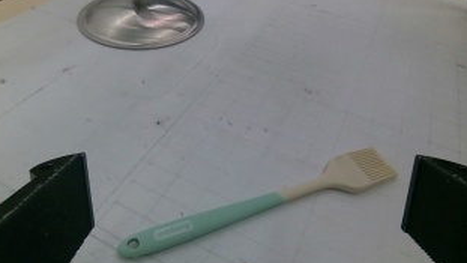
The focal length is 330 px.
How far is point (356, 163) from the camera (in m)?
0.249
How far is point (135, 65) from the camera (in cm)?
32.4
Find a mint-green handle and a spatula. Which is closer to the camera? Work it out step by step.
Mint-green handle: at (180, 230), depth: about 20.2 cm
Spatula: at (356, 170), depth: about 24.4 cm
Comparison: 20.2 < 24.4
Answer: mint-green handle
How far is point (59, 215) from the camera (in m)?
0.078
